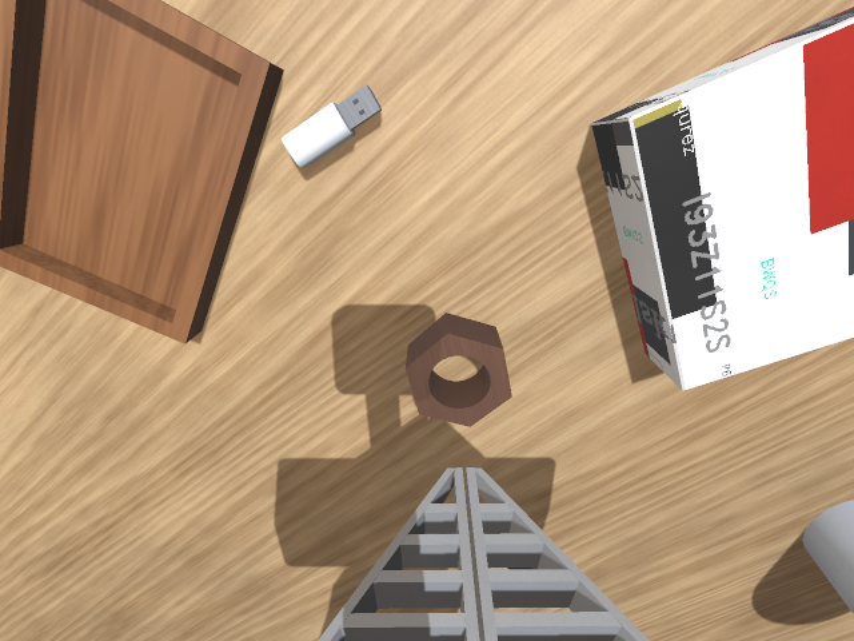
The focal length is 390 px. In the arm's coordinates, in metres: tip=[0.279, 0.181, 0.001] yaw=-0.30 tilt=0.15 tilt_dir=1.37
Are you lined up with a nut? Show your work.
Nut: at (465, 393)
Spot straight below the gripper: (451, 336)
Offset right in the picture ≈ 0.006 m
Offset up in the picture ≈ -0.022 m
Picture right, in the arm's axes = (cos(yaw), sin(yaw)) = (cos(-0.30), sin(-0.30)) = (0.955, -0.296)
Picture up, in the arm's axes = (-sin(yaw), cos(yaw)) = (0.296, 0.955)
Move = offset right * picture right + offset up * picture up = 0.006 * (0.955, -0.296) + (-0.022) * (0.296, 0.955) = (-0.001, -0.023) m
New position = tip + move = (0.279, 0.181) + (-0.001, -0.023) = (0.278, 0.158) m
Length of the move = sqrt((-0.001)^2 + (-0.023)^2) = 0.023 m
Lined up (within 0.02 m)? 0.023 >= 0.02, so no
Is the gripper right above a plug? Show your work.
Plug: at (330, 127)
Spot straight below the gripper: (451, 336)
Offset right in the picture ≈ -0.041 m
Offset up in the picture ≈ 0.081 m
Picture right, in the arm's axes = (cos(yaw), sin(yaw)) = (cos(-0.30), sin(-0.30)) = (0.955, -0.296)
Picture up, in the arm's axes = (-sin(yaw), cos(yaw)) = (0.296, 0.955)
Move = offset right * picture right + offset up * picture up = -0.041 * (0.955, -0.296) + 0.081 * (0.296, 0.955) = (-0.015, 0.089) m
New position = tip + move = (0.279, 0.181) + (-0.015, 0.089) = (0.264, 0.270) m
Length of the move = sqrt((-0.015)^2 + 0.089^2) = 0.090 m
Lined up (within 0.02 m)? 0.090 >= 0.02, so no
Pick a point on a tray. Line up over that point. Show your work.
Tray: at (126, 154)
Spot straight below the gripper: (451, 336)
Offset right in the picture ≈ -0.116 m
Offset up in the picture ≈ 0.074 m
Picture right, in the arm's axes = (cos(yaw), sin(yaw)) = (cos(-0.30), sin(-0.30)) = (0.955, -0.296)
Picture up, in the arm's axes = (-sin(yaw), cos(yaw)) = (0.296, 0.955)
Move = offset right * picture right + offset up * picture up = -0.116 * (0.955, -0.296) + 0.074 * (0.296, 0.955) = (-0.089, 0.105) m
New position = tip + move = (0.279, 0.181) + (-0.089, 0.105) = (0.190, 0.286) m
Length of the move = sqrt((-0.089)^2 + 0.105^2) = 0.138 m
Lined up to begin with (within 0.02 m)? 0.138 >= 0.02, so no
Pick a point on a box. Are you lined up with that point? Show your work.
Box: at (739, 206)
Spot straight below the gripper: (451, 336)
Offset right in the picture ≈ 0.084 m
Offset up in the picture ≈ 0.058 m
Picture right, in the arm's axes = (cos(yaw), sin(yaw)) = (cos(-0.30), sin(-0.30)) = (0.955, -0.296)
Picture up, in the arm's axes = (-sin(yaw), cos(yaw)) = (0.296, 0.955)
Move = offset right * picture right + offset up * picture up = 0.084 * (0.955, -0.296) + 0.058 * (0.296, 0.955) = (0.097, 0.031) m
New position = tip + move = (0.279, 0.181) + (0.097, 0.031) = (0.376, 0.212) m
Length of the move = sqrt(0.097^2 + 0.031^2) = 0.102 m
Lined up (within 0.02 m)? 0.102 >= 0.02, so no
